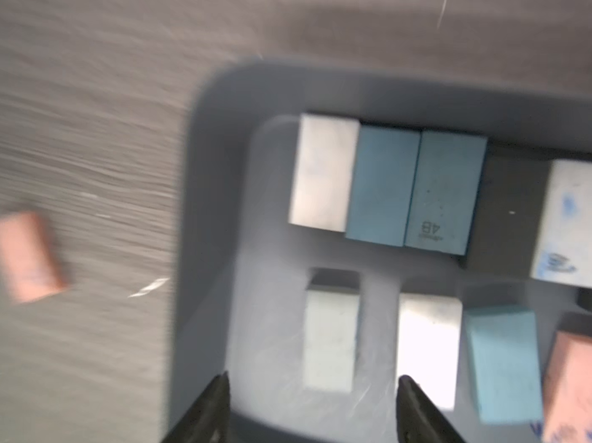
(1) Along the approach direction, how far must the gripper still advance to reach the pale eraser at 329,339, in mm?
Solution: Roughly 34mm ahead of the tips.
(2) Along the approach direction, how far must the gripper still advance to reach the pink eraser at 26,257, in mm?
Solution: Roughly 69mm ahead of the tips.
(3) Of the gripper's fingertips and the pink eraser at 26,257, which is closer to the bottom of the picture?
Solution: The gripper's fingertips are nearer the bottom of the picture than the pink eraser at 26,257.
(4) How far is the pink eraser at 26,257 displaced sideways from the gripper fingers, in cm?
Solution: 16.3cm to the left, more or less.
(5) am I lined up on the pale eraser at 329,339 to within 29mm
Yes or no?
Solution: yes
